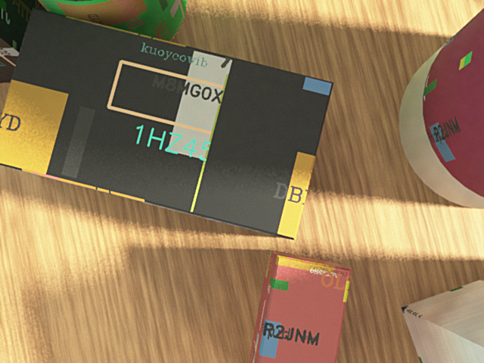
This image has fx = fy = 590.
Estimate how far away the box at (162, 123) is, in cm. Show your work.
Actual span ≈ 12.2 cm
Endpoints: (9, 85), (314, 161)
Apparent span = √((314 − 9)² + (161 − 85)²) = 314 px
Distance = focal length × actual span ÷ apparent span = 590 × 12.2 ÷ 314 = 22.9 cm
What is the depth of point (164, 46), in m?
0.230
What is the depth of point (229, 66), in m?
0.229
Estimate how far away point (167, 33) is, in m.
0.288
